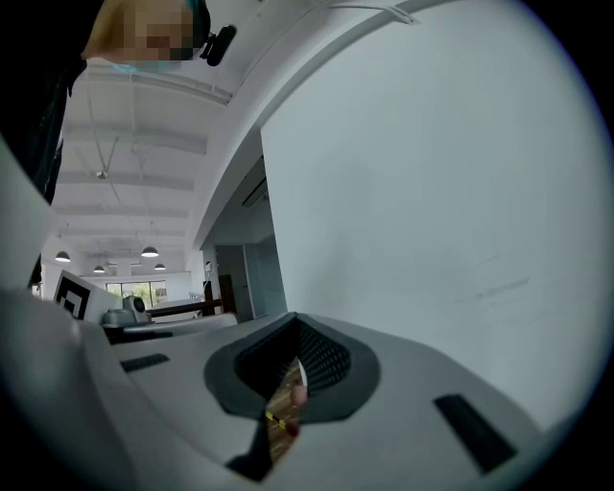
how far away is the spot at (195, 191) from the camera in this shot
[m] Looks like 2.714 m.
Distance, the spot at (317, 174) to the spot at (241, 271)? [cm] Roughly 412.8 cm.
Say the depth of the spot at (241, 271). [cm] 404.1 cm from the camera.
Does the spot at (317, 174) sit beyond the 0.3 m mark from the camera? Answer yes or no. Yes
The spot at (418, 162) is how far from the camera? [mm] The depth is 258 mm.
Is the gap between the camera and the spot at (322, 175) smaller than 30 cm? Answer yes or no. No
